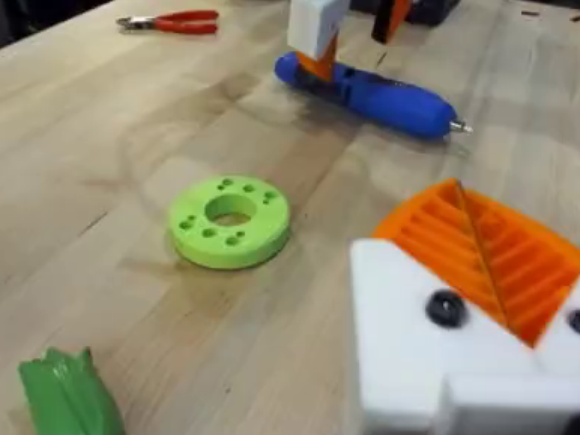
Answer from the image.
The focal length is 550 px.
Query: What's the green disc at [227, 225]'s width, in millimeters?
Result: That'd be about 87 mm.
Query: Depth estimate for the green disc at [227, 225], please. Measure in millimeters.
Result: Close to 420 mm.
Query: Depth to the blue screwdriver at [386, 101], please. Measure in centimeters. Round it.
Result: It's about 53 cm away.
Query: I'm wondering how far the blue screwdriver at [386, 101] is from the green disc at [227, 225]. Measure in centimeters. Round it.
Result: roughly 21 cm
